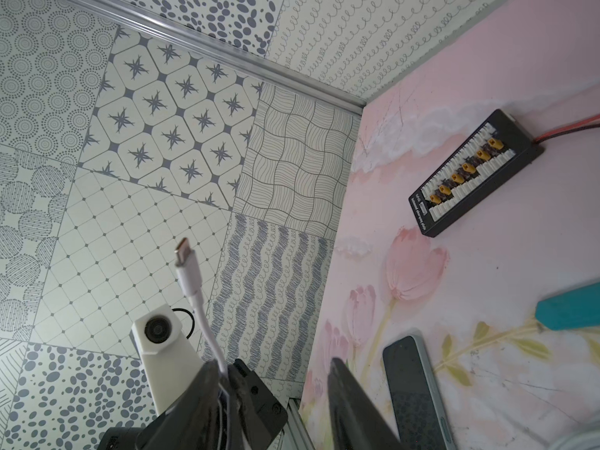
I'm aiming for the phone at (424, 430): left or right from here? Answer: right
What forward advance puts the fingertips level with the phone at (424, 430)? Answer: approximately 105mm
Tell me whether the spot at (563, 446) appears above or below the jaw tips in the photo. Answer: below
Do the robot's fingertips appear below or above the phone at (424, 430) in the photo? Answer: above
